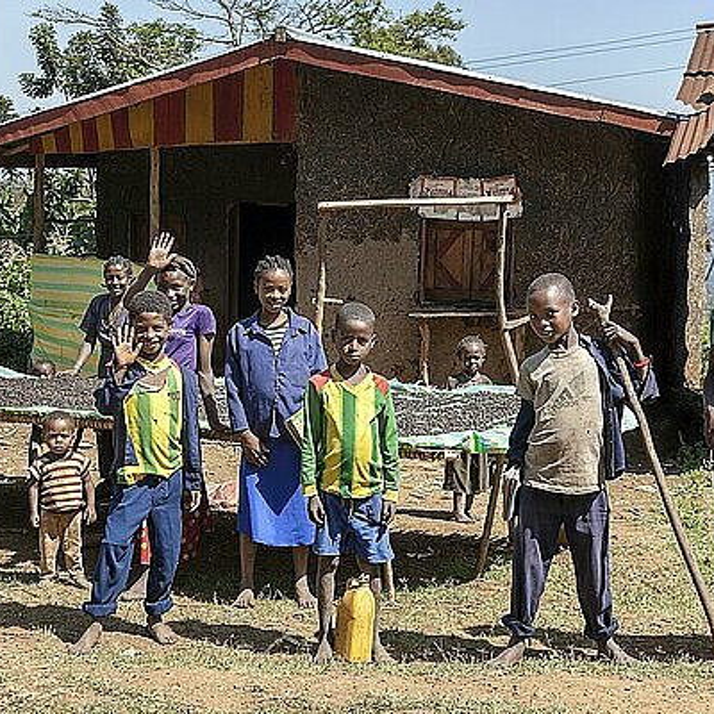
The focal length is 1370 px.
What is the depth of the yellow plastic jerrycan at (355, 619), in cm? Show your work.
Edge pixels: (359, 575), (353, 663)
Real size ~ 36.5 cm
Size in the image = sqrt((359 - 353)**2 + (663 - 575)**2) = 88 px
Depth = focal length * real size / size in the image = 1370 * 36.5 / 88 = 568.2 cm
